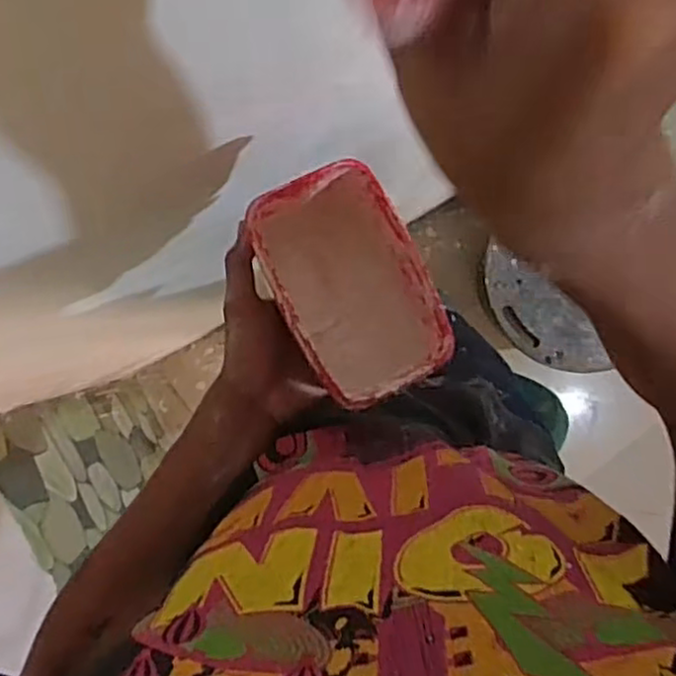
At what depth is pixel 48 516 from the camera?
1219 mm

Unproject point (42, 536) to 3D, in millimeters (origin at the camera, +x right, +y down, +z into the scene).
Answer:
(-479, 321, 1167)

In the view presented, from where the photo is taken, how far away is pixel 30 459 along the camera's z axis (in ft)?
4.07

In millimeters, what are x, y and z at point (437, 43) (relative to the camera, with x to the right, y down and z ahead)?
(22, -66, 161)

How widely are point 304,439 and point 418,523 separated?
176 millimetres

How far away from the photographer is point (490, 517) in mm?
342

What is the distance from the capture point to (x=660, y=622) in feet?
0.99

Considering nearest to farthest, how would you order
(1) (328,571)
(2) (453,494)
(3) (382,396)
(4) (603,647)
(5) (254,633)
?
1. (4) (603,647)
2. (5) (254,633)
3. (1) (328,571)
4. (2) (453,494)
5. (3) (382,396)

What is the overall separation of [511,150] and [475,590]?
0.20m

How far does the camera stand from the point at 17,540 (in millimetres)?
1099

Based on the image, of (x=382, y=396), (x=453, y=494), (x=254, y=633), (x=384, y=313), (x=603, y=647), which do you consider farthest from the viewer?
(x=384, y=313)

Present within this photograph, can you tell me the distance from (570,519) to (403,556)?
0.383 ft

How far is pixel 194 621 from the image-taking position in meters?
0.31

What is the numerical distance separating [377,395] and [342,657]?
0.738 ft

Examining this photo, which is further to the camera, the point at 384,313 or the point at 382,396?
the point at 384,313

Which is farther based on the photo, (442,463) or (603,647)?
(442,463)

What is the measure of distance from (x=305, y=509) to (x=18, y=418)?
40.46 inches

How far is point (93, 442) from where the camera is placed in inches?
61.51

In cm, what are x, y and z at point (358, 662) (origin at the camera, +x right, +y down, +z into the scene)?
(0.8, 12.1, 26.9)

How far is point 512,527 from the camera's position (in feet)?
1.10

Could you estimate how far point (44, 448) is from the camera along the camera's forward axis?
129.8 centimetres

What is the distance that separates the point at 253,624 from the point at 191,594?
0.147 feet
